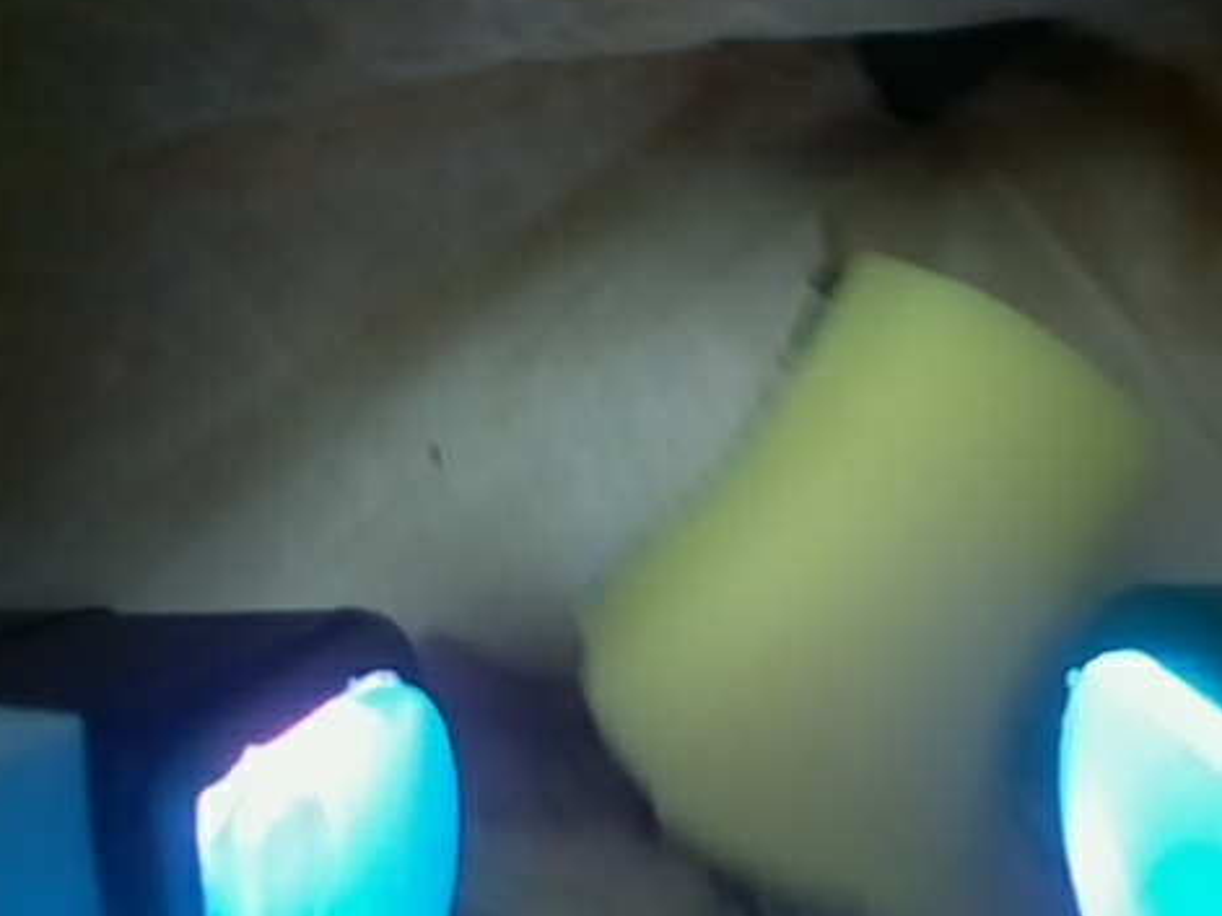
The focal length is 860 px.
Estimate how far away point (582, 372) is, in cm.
11.5
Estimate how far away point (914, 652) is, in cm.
7.5
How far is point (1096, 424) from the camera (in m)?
0.07
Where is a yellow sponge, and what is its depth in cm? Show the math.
Location: (808, 660)
Edges: (723, 863), (978, 295)
Span in pixels = √((978 - 723)² + (863 - 295)²) = 623 px
True span ≈ 5.5 cm
Distance from the camera = focal length × true span / span in pixels = 860 × 5.5 / 623 = 7.6 cm
